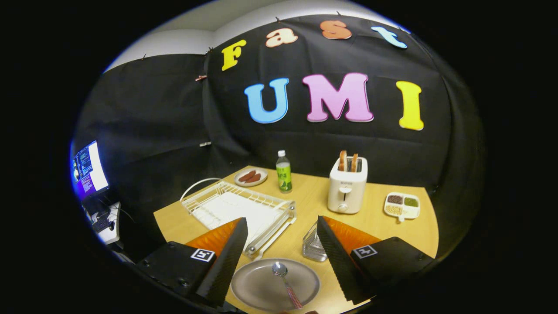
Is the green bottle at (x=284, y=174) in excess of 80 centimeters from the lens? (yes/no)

No.

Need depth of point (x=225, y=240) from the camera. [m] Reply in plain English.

Point (x=225, y=240) appears at a camera distance of 0.092 meters.

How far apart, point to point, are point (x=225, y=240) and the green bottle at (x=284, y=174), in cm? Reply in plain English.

The real-world distance between point (x=225, y=240) and the green bottle at (x=284, y=174) is approximately 50.7 centimeters.

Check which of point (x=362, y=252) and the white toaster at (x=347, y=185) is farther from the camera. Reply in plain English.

Comparing the white toaster at (x=347, y=185) and point (x=362, y=252), the more distant object is the white toaster at (x=347, y=185).

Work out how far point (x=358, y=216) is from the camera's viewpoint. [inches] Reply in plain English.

Point (x=358, y=216) appears at a camera distance of 16.5 inches.

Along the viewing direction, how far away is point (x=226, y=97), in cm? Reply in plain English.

Point (x=226, y=97) lies at roughly 89.9 centimeters from the camera.

